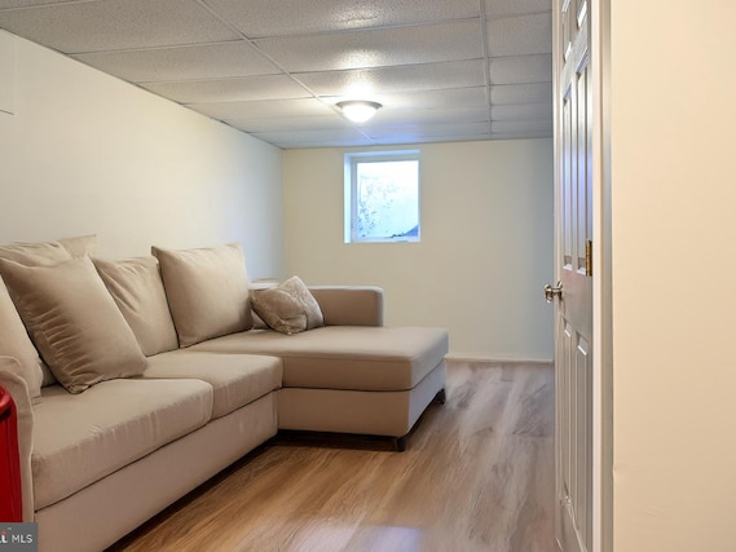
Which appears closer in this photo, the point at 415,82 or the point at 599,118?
the point at 599,118

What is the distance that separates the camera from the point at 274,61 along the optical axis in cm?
333

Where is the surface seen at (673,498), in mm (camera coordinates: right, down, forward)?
(522, 380, 1166)

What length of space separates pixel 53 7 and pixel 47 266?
1.01 meters

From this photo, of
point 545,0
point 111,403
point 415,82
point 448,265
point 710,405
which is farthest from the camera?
point 448,265

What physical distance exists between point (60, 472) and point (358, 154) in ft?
15.1

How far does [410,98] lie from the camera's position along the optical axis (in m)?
4.13

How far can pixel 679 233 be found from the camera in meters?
1.15

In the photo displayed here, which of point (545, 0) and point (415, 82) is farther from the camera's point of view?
point (415, 82)

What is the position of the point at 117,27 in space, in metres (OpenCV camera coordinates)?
(-1.04, -1.03, 2.82)

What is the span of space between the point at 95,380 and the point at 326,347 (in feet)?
3.76

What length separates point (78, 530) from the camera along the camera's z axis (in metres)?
1.82

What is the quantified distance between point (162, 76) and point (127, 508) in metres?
2.35

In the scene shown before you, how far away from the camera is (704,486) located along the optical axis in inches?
45.4

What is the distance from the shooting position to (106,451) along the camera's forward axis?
1.91 metres

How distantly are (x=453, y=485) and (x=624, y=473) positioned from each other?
61.2 inches

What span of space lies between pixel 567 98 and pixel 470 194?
3.83m

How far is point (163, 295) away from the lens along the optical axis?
11.2 ft

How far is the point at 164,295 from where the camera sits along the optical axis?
3417 millimetres

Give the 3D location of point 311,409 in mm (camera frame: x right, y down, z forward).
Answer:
(-269, 630, 3211)

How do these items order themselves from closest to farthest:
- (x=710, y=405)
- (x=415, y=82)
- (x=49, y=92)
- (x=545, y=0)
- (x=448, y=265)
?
(x=710, y=405) < (x=545, y=0) < (x=49, y=92) < (x=415, y=82) < (x=448, y=265)

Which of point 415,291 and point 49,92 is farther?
point 415,291

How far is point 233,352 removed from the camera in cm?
327
